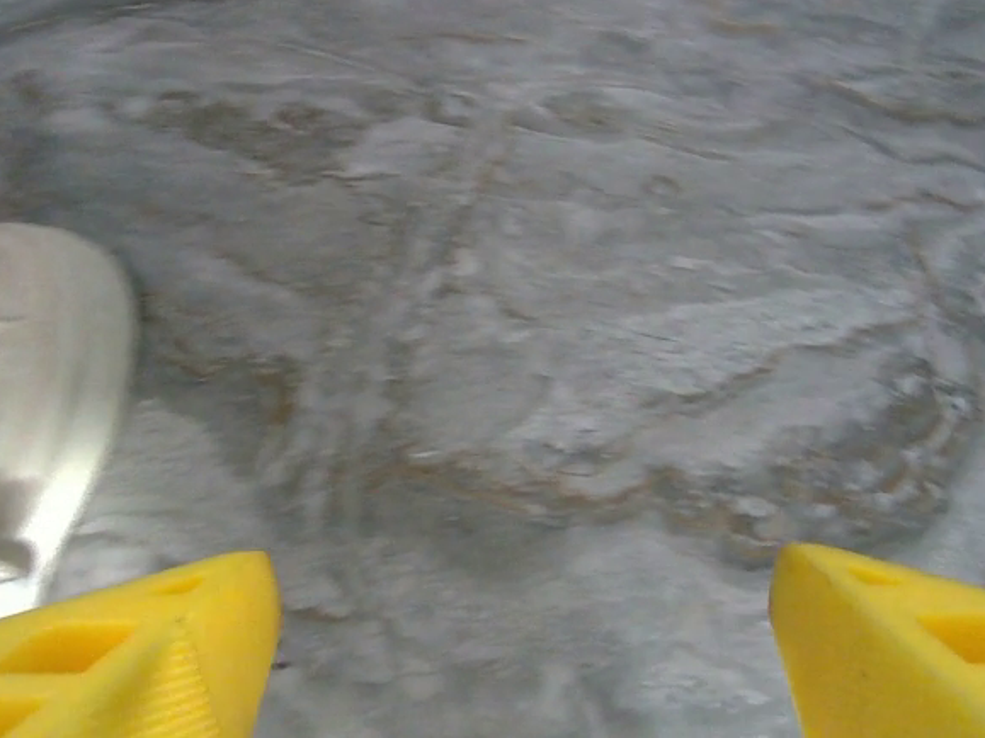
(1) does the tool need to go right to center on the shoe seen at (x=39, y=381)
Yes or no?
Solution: no
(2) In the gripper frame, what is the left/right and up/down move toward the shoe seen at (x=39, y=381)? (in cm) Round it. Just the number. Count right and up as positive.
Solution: (-17, -5)
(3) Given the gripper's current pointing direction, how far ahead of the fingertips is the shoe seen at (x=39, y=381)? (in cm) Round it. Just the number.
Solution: 14
